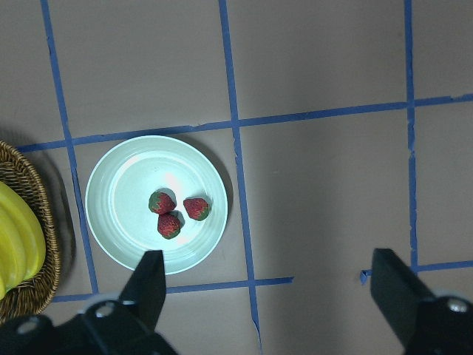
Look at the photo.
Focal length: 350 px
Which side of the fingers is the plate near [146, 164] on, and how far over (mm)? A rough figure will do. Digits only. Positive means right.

-153

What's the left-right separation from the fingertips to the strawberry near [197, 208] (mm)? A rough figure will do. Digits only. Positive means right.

-79

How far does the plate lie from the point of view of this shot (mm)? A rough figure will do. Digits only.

484

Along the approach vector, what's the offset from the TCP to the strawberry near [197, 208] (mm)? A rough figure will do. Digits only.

299

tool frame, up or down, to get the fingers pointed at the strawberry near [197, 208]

down

